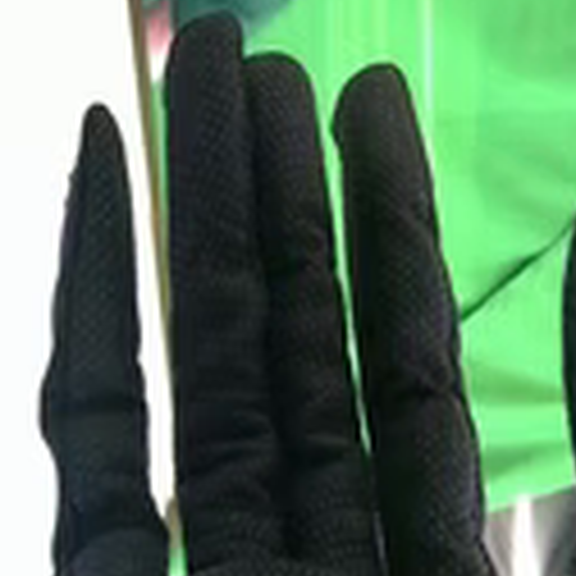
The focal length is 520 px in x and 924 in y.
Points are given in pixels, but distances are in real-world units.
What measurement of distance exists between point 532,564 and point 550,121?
1.27 meters

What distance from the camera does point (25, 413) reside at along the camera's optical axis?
0.726 feet

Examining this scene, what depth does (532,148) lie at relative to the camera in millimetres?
1024

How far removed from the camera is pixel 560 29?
39.01 inches

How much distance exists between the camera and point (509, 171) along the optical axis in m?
1.03

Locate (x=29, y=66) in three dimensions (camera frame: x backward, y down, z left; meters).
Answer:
(-0.247, -0.059, 0.123)

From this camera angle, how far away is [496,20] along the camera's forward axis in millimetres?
986

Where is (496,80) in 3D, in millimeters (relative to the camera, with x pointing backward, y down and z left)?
(-1002, -219, -392)

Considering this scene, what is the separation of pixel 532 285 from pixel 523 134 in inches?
7.02

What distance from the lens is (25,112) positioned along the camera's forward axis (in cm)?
24.1

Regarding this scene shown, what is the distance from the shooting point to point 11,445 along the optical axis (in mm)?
210

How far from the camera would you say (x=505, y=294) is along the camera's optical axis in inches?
42.21

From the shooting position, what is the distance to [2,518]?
20.1cm

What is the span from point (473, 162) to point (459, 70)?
0.339 ft

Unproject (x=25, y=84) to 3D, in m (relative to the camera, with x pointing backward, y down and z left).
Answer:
(-0.242, -0.053, 0.123)
